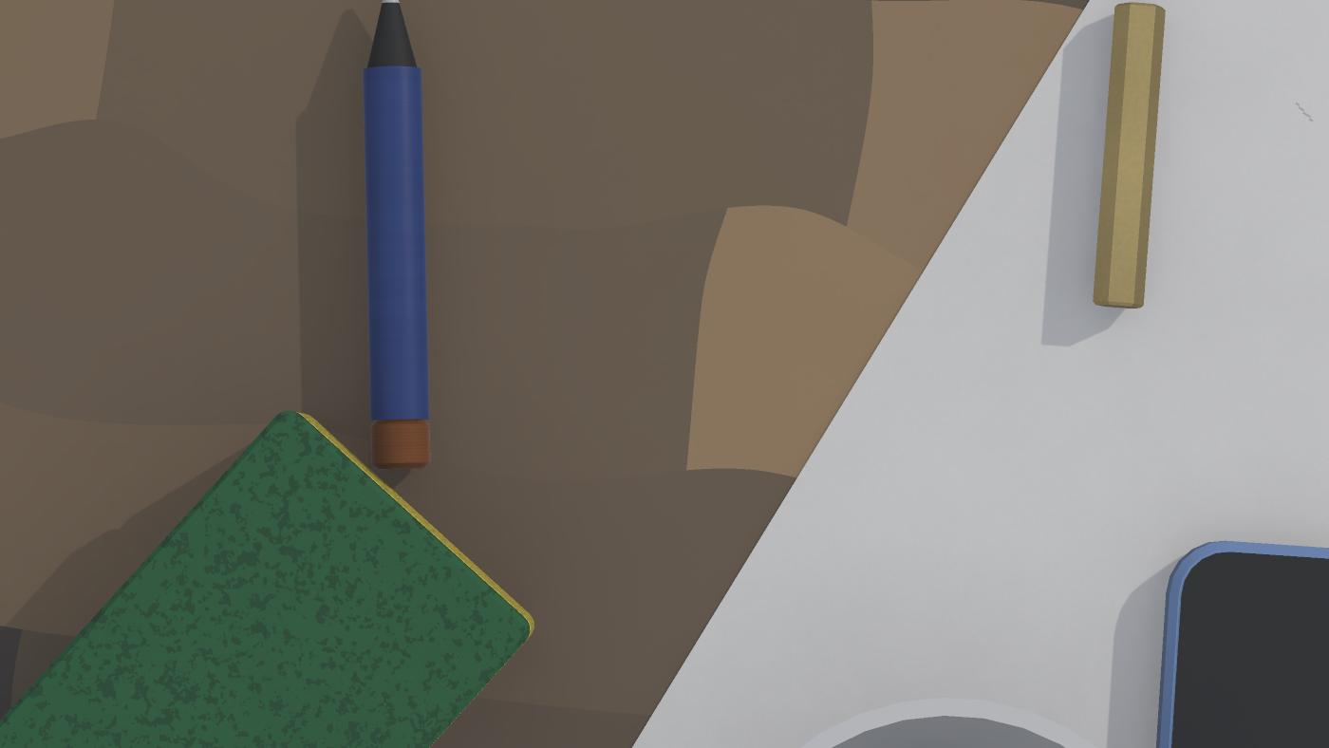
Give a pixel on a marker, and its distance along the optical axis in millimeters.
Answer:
[396, 248], 680 millimeters

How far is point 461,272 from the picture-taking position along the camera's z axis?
691 mm

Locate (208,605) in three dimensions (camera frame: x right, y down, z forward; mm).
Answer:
(-83, 42, 661)

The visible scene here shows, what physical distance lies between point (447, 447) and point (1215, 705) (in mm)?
153

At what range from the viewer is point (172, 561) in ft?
2.170

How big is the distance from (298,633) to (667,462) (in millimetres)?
79

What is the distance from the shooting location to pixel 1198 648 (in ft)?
2.229

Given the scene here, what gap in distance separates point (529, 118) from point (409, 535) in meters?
0.086

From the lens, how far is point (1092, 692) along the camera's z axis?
68.8cm

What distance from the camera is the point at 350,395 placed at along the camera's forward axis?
2.265ft

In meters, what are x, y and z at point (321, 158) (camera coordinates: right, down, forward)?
(-0.065, -0.041, 0.692)

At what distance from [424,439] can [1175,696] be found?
149 millimetres

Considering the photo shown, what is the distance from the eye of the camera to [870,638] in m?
0.688

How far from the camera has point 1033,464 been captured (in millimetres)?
689

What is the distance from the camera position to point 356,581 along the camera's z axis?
26.04 inches
